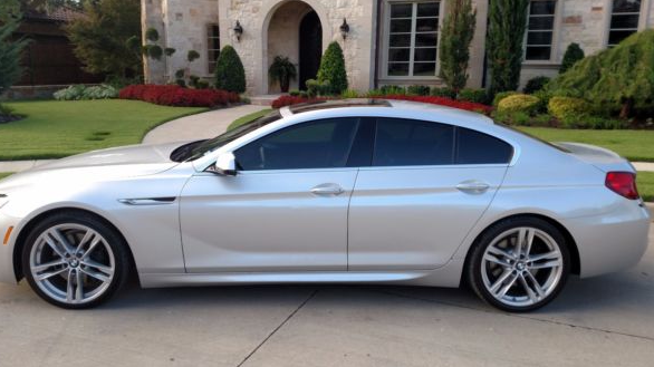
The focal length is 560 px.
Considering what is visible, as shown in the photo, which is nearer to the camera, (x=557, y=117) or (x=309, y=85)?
(x=557, y=117)

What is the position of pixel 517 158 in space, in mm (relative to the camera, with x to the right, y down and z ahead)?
(1385, -179, 4113)

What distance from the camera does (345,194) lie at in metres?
3.98

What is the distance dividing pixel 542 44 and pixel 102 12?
16.8m

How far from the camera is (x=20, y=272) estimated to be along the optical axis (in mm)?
4063

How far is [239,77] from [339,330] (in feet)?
50.8

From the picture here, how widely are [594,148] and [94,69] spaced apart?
22.0 metres

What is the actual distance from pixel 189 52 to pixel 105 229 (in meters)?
16.8

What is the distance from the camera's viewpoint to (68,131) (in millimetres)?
11511

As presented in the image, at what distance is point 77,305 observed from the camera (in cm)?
404

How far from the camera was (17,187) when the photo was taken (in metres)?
4.07

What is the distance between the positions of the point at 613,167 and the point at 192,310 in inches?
129

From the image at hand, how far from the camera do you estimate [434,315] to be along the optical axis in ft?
13.4

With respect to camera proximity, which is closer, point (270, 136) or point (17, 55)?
point (270, 136)

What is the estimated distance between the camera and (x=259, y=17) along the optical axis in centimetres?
1835

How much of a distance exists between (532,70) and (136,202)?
15448mm

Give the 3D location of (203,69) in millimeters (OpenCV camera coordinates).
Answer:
(-4616, -4259, 20859)

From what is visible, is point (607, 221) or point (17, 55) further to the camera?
point (17, 55)

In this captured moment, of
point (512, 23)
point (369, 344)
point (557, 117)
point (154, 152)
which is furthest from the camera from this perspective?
point (512, 23)

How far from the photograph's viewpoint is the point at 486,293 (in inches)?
163

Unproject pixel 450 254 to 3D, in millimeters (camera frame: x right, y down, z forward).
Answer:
(892, 517, 4086)

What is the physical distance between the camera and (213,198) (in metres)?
3.97

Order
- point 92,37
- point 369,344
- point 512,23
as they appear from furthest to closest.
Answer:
point 92,37
point 512,23
point 369,344
